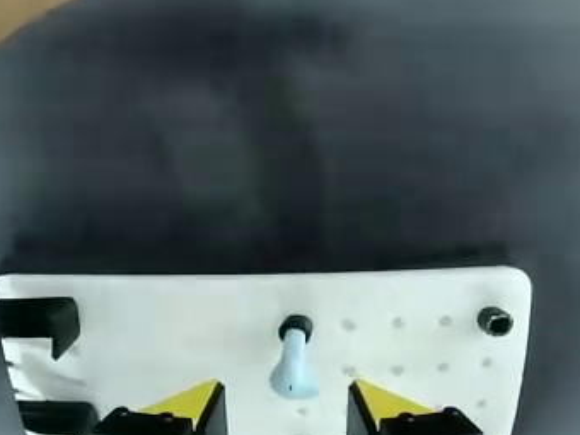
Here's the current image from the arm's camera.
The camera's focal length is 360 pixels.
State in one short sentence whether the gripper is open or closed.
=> The gripper is open.
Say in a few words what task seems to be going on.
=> picking up or placing a small object
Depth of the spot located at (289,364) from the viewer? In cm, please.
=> 11.1
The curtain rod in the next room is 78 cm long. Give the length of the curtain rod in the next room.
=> 78 cm
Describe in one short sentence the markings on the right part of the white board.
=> It has rows of small, round grey dots.
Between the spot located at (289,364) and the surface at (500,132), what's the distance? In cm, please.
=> 12.8
